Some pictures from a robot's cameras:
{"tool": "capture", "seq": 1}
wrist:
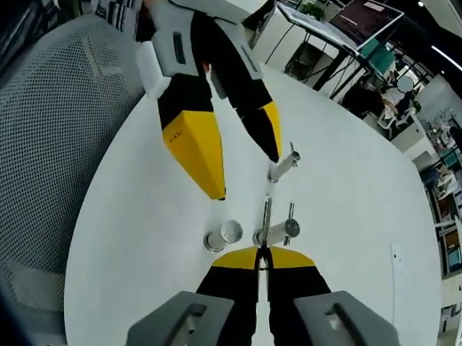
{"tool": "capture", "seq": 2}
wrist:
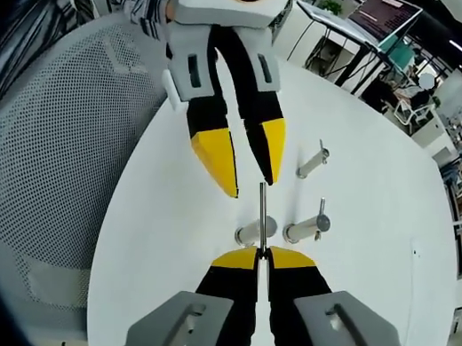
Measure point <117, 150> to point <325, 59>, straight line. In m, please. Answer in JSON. {"answer_m": 2.768}
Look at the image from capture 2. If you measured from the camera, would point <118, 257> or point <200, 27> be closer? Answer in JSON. {"answer": "point <200, 27>"}
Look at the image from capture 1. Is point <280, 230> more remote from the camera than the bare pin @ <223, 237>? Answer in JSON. {"answer": true}
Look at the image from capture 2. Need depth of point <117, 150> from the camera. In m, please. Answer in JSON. {"answer_m": 0.229}
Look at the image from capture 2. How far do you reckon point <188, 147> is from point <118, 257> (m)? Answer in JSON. {"answer_m": 0.165}
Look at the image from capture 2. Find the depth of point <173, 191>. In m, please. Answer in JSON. {"answer_m": 0.215}
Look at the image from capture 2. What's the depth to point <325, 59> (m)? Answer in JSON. {"answer_m": 2.017}
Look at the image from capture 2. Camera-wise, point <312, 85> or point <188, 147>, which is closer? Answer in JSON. {"answer": "point <188, 147>"}
